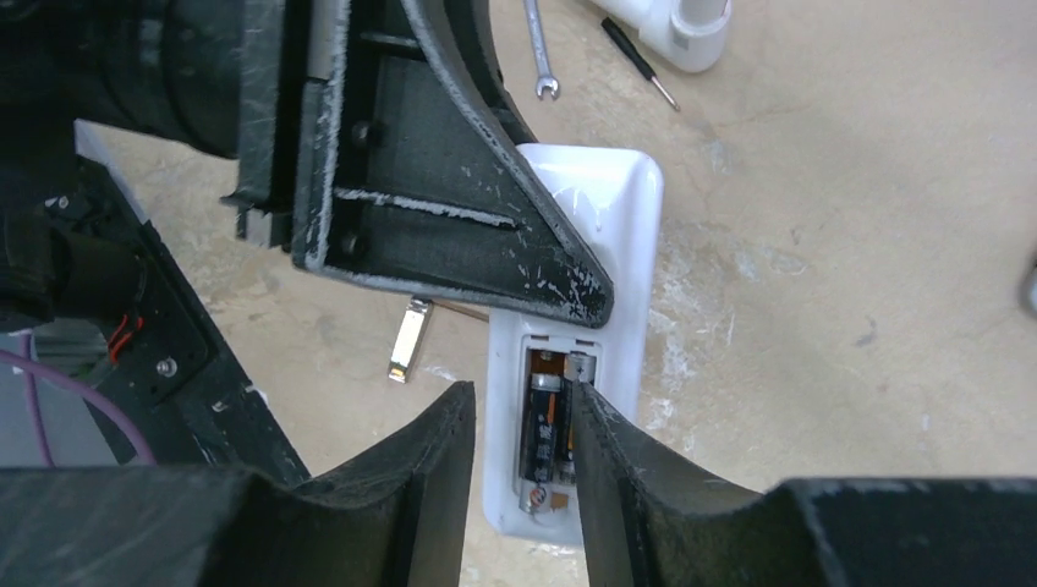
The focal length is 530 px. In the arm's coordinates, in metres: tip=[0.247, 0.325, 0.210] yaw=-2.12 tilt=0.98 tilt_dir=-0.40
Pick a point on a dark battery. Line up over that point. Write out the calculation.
Dark battery: at (546, 384)
Where the gripper would land: (533, 393)
Offset right in the picture ~ 0.004 m
Offset up in the picture ~ 0.003 m
Picture right, in the arm's axes = (cos(yaw), sin(yaw)) = (cos(-2.12), sin(-2.12)) = (-0.522, -0.853)
Picture up, in the arm's axes = (-sin(yaw), cos(yaw)) = (0.853, -0.522)
Move = offset right * picture right + offset up * picture up = 0.004 * (-0.522, -0.853) + 0.003 * (0.853, -0.522) = (0.000, -0.005) m
New position = tip + move = (0.247, 0.325) + (0.000, -0.005) = (0.247, 0.320) m
Length of the move = sqrt(0.000**2 + (-0.005)**2) = 0.005 m
Lined up to begin with (within 0.02 m)? 0.005 < 0.02, so yes
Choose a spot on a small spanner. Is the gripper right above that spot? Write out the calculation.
Small spanner: at (546, 84)
Where the gripper would land: (533, 393)
Offset right in the picture ~ -0.026 m (measured in the arm's xy plane; from this camera angle, the point appears right of the landing spot)
Offset up in the picture ~ 0.200 m
Picture right, in the arm's axes = (cos(yaw), sin(yaw)) = (cos(-2.12), sin(-2.12)) = (-0.522, -0.853)
Picture up, in the arm's axes = (-sin(yaw), cos(yaw)) = (0.853, -0.522)
Move = offset right * picture right + offset up * picture up = -0.026 * (-0.522, -0.853) + 0.200 * (0.853, -0.522) = (0.184, -0.082) m
New position = tip + move = (0.247, 0.325) + (0.184, -0.082) = (0.431, 0.243) m
Length of the move = sqrt(0.184**2 + (-0.082)**2) = 0.201 m
Lined up (within 0.02 m)? 0.201 >= 0.02, so no
